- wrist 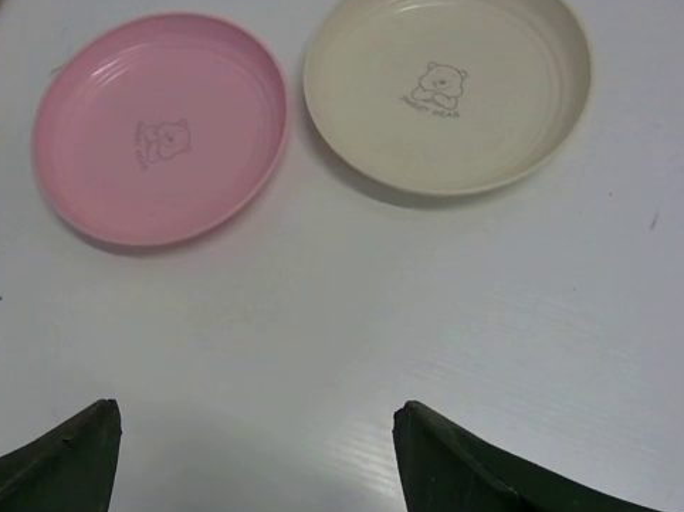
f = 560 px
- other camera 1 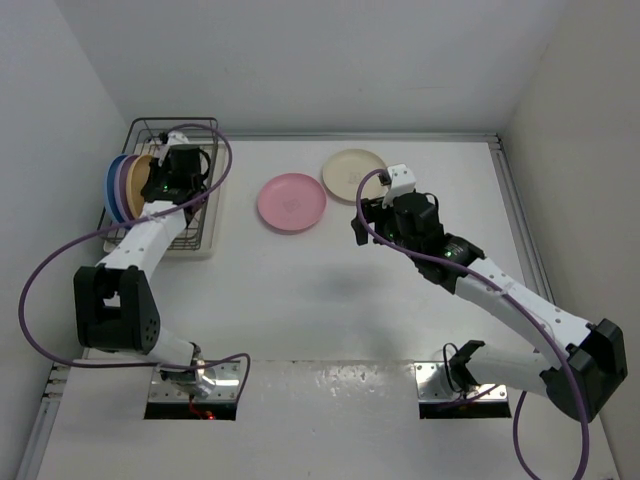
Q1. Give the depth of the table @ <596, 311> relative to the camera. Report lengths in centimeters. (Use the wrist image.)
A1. 35.4

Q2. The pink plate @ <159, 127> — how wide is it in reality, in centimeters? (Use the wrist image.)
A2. 19.7

